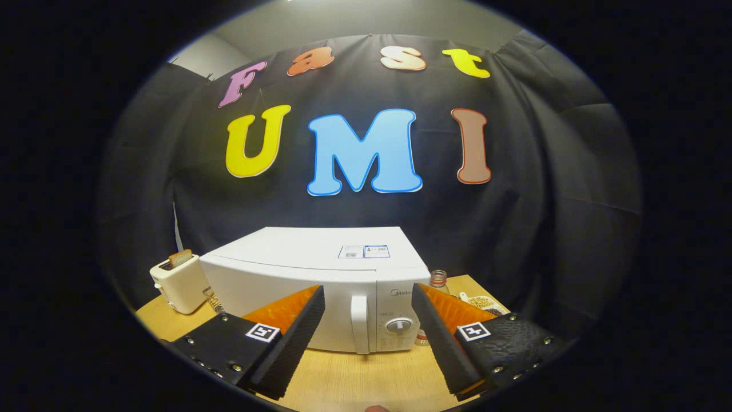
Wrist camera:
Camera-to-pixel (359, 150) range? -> ~542 mm
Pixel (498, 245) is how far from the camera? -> ~562 mm
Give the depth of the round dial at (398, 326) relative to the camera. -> ~216 mm
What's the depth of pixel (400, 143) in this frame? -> ~536 mm
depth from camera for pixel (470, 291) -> ~479 mm
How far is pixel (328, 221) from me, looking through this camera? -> ~579 mm
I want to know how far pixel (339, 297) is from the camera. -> ~209 mm
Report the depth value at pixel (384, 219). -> ~574 mm
